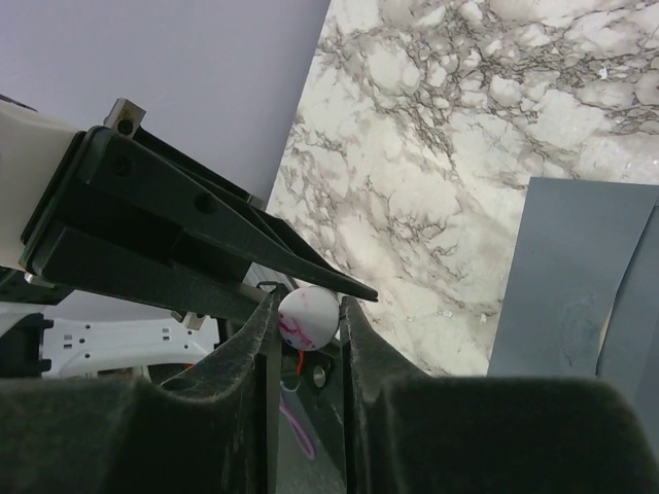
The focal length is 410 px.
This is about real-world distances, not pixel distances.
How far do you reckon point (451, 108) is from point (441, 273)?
6.9 in
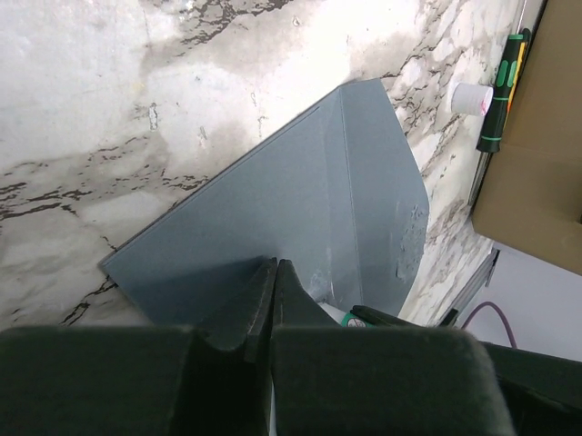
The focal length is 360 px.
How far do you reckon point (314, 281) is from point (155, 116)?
4.7 in
